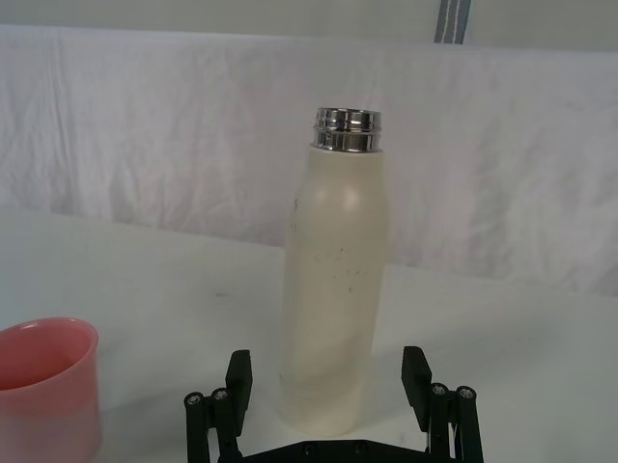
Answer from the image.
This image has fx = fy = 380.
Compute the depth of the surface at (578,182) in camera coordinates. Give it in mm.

539 mm

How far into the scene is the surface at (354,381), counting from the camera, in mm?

257 mm

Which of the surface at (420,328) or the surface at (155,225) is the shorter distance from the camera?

the surface at (420,328)

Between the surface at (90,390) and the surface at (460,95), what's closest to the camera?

the surface at (90,390)

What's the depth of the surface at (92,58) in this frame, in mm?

628 mm

